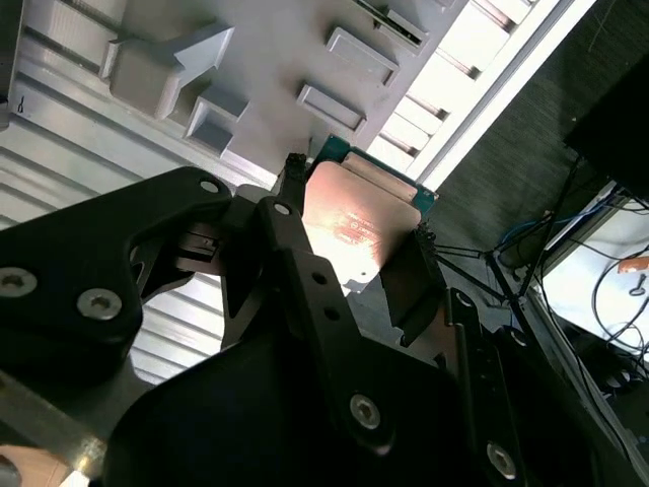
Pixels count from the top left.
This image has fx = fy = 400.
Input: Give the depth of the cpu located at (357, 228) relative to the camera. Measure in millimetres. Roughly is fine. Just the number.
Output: 146
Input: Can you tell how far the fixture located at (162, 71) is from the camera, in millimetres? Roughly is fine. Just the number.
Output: 191
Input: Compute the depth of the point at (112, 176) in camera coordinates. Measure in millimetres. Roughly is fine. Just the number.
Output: 385
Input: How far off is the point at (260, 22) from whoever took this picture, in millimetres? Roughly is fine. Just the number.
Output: 302
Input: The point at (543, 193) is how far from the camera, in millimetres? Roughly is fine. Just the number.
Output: 1309
